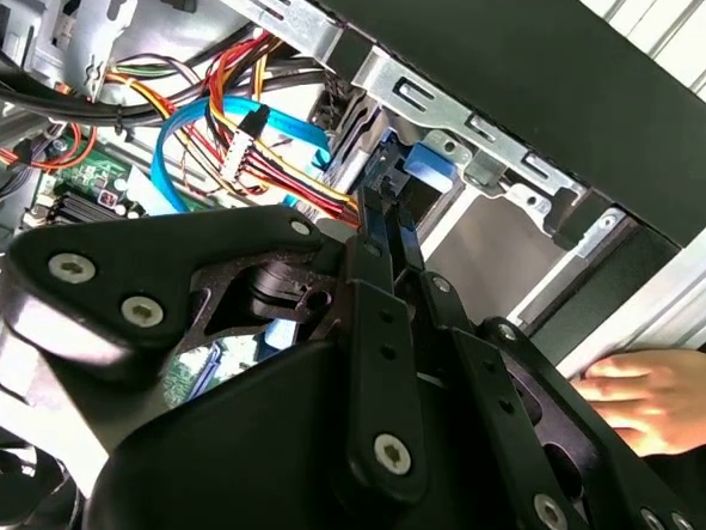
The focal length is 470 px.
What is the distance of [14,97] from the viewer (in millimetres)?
196

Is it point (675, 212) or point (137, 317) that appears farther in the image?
point (675, 212)

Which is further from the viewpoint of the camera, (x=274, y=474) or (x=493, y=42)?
(x=493, y=42)

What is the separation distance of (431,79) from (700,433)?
1.292 ft

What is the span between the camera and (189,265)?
0.083 m

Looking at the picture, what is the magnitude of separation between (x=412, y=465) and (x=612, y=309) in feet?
0.435

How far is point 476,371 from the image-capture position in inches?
3.63

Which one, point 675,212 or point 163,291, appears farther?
point 675,212

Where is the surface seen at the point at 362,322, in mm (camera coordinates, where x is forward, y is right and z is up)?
(89, 2, -11)

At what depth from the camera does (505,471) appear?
0.072 meters

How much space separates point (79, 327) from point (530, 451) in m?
0.072

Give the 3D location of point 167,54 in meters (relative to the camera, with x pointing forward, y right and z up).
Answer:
(0.277, -0.111, 0.127)

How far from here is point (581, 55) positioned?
0.127 m

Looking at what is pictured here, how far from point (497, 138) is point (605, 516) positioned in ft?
0.329

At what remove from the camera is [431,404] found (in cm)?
8.9

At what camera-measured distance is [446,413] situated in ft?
0.292

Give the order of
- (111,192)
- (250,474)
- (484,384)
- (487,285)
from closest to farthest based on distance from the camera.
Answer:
(250,474)
(484,384)
(487,285)
(111,192)

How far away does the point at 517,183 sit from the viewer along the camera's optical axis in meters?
0.160

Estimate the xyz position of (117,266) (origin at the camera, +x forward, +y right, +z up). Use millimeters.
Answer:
(75, -38, 0)

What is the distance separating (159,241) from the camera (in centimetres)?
8.5

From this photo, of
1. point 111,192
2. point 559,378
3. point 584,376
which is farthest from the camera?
point 584,376

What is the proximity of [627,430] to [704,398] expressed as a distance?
62 millimetres

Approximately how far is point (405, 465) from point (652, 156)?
0.417ft
